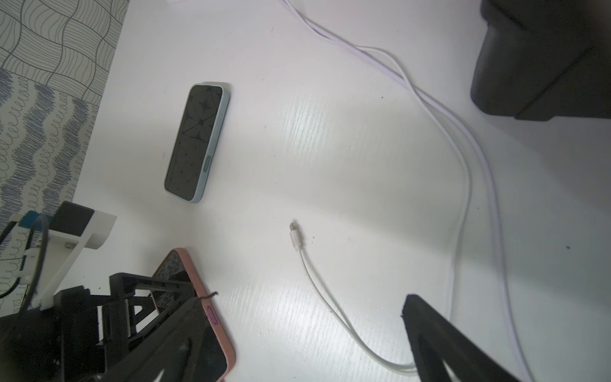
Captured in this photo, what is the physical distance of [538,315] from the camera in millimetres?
137

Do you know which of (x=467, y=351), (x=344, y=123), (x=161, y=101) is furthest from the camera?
(x=161, y=101)

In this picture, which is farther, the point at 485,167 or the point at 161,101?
the point at 161,101

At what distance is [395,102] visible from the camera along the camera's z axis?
0.644 ft

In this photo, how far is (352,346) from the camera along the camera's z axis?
0.595ft

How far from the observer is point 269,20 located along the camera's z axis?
28.2 cm

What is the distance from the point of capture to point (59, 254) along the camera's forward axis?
0.641 ft

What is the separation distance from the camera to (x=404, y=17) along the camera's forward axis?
20.4 centimetres

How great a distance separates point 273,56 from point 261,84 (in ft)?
0.12

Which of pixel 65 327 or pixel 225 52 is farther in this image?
pixel 225 52

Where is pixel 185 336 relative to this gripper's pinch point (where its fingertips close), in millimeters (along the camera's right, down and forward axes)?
(-45, 1, -14)

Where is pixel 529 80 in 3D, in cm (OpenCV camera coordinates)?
(11.8, -5.3, 11.1)

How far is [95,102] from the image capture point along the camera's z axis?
528 mm

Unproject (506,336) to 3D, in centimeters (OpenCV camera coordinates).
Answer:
(13.6, 9.2, 14.2)

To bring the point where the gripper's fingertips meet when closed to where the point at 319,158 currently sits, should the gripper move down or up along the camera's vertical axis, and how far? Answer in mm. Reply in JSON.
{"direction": "up", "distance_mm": 80}

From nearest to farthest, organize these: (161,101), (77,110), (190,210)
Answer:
(190,210) → (161,101) → (77,110)

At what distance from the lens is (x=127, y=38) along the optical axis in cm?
45.4

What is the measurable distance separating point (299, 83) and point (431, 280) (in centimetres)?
22.2

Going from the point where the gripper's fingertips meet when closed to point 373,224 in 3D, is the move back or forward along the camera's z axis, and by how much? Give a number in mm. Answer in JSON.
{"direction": "forward", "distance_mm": 93}

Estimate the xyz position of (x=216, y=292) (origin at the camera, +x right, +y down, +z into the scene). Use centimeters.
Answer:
(-10.0, 11.3, 25.1)

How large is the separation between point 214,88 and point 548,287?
0.36 meters

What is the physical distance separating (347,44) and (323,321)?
0.843 ft

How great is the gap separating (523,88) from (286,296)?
0.23 meters

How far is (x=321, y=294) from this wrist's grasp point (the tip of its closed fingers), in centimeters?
11.3

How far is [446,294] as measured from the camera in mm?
159

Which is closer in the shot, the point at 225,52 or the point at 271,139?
the point at 271,139

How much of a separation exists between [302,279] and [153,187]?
280 millimetres
